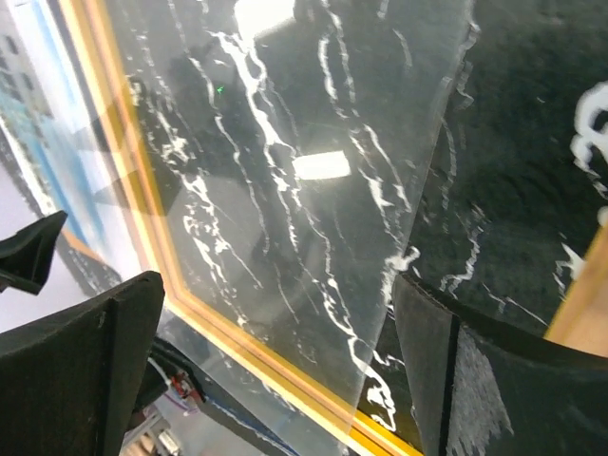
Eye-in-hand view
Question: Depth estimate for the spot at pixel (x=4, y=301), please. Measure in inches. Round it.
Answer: about 30 in

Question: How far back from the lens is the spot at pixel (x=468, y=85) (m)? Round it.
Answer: about 0.15 m

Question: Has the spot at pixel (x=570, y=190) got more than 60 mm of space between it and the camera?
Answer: yep

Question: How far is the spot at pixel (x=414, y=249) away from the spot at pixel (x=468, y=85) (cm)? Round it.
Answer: about 8 cm

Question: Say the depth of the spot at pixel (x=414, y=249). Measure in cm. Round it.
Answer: about 20 cm

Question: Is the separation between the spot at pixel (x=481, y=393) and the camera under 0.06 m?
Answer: nope

